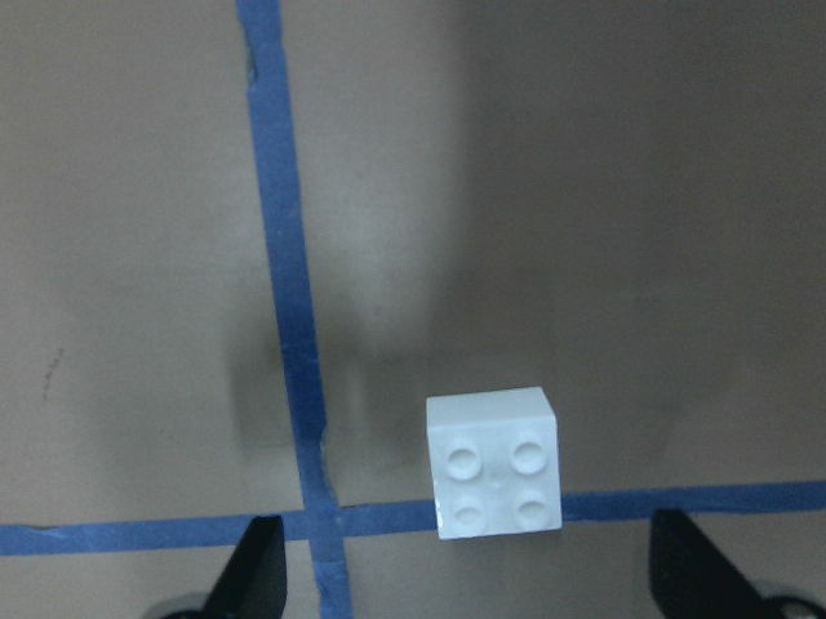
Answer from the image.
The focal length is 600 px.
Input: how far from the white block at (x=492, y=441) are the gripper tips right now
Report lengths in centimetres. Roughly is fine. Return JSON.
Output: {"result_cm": 3}
